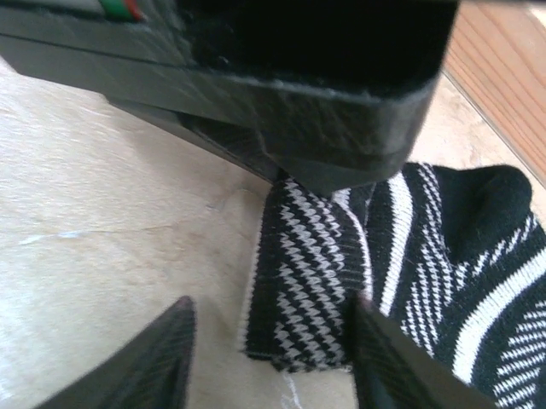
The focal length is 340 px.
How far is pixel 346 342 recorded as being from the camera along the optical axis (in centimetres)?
8.8

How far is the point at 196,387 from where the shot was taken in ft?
0.330

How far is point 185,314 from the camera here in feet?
0.285

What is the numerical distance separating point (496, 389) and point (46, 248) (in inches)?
6.63

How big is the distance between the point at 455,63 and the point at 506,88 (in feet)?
0.103

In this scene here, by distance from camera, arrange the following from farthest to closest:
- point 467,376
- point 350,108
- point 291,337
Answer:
point 467,376 > point 291,337 > point 350,108

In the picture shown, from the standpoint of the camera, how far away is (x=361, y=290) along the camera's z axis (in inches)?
3.62

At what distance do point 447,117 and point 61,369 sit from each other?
8.25 inches

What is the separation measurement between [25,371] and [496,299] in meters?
0.163

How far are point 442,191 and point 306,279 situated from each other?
0.089 metres

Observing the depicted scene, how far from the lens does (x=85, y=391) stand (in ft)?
0.186

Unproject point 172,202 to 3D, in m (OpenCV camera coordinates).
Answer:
(-0.034, 0.000, 0.116)

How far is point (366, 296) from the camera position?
0.092m

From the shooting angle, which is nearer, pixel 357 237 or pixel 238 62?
pixel 238 62

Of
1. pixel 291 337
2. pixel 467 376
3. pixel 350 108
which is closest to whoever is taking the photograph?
pixel 350 108

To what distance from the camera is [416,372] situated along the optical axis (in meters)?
0.061

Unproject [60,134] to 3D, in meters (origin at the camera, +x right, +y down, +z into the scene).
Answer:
(-0.069, -0.022, 0.110)

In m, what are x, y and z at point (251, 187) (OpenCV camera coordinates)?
(-0.008, -0.006, 0.130)

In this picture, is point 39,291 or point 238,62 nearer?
point 238,62

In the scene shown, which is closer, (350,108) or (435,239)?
(350,108)

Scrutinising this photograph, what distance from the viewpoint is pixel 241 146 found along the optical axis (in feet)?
0.281

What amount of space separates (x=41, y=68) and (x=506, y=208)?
0.501 ft

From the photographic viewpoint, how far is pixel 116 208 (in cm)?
10.9
